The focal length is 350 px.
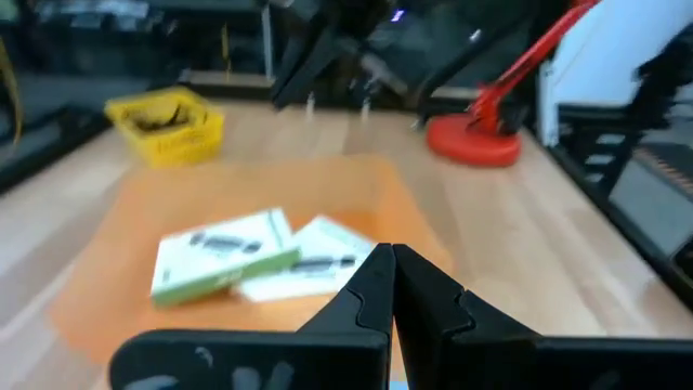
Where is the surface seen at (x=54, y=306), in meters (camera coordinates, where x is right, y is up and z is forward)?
(-0.238, -0.087, 0.280)

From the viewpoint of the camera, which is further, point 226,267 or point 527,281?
point 527,281

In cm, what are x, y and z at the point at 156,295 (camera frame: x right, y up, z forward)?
(-15.0, -7.5, 27.1)

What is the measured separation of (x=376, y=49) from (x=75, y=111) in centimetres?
52.6

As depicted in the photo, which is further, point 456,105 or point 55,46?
point 55,46

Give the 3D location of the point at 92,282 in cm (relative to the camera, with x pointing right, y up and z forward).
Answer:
(-22.4, -7.3, 30.2)

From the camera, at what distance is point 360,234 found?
0.38 metres

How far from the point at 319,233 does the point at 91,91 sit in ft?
11.89

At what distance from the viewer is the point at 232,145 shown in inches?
21.27

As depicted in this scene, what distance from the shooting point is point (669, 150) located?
2698mm

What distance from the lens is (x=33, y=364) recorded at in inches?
9.45

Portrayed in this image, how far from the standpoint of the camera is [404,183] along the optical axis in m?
0.47

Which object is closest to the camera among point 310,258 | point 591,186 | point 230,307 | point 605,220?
point 230,307

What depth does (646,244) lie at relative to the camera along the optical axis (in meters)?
0.38

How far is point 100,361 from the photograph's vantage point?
0.24 meters

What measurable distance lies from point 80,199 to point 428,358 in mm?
470

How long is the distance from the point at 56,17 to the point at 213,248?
7.168ft

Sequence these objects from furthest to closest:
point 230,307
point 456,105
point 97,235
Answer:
point 456,105, point 97,235, point 230,307

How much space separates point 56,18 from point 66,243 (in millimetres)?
2078

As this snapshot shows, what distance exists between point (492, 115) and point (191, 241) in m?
0.47

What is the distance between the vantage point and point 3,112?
2384mm

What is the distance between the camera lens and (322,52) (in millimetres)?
304

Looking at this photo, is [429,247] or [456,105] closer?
[429,247]
